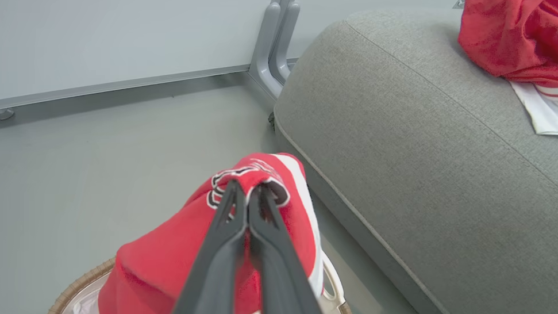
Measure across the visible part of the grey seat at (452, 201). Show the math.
Physical size ≈ 29.9 cm
Edges: (387, 276), (527, 116)
Apparent size = √((527 - 387)² + (276 - 116)²) = 213 px
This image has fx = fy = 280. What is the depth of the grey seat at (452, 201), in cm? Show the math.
Distance = focal length · physical size / apparent size = 280 · 29.9 / 213 = 39.3 cm
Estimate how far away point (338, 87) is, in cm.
42.5
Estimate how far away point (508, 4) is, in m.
0.32
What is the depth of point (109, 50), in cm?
51.3
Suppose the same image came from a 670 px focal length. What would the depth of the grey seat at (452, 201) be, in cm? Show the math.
Distance = focal length · physical size / apparent size = 670 · 29.9 / 213 = 94.1 cm
